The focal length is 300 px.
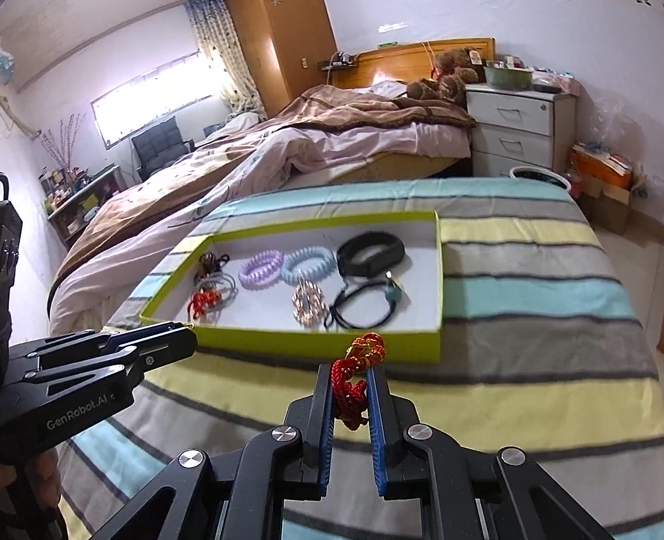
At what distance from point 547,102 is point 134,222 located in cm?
143.7

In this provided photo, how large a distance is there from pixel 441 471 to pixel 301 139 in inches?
36.55

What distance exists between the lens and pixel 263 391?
0.201 m

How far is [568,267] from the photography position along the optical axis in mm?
214

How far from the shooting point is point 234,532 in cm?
3.9

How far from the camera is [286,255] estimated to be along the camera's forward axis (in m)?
0.336

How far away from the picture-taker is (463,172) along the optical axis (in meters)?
1.277

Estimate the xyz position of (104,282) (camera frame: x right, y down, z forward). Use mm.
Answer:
(-587, 15, 617)

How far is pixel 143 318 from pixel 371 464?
0.247 metres

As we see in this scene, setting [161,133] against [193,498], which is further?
[161,133]

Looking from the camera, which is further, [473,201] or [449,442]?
[473,201]

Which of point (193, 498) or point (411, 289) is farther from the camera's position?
point (411, 289)

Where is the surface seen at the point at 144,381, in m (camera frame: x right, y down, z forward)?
(-0.181, 0.101, 0.235)

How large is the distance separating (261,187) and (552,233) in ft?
2.387

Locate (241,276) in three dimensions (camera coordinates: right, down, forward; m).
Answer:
(-0.096, 0.006, 0.310)

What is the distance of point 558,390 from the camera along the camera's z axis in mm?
138

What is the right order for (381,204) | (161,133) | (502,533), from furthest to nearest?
(161,133) → (381,204) → (502,533)

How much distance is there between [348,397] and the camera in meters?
0.108

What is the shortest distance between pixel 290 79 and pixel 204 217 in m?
1.959

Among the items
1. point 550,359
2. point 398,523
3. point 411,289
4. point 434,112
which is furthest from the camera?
point 434,112

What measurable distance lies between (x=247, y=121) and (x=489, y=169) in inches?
84.20

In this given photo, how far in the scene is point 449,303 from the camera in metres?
0.222

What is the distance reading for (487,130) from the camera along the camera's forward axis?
1.059m
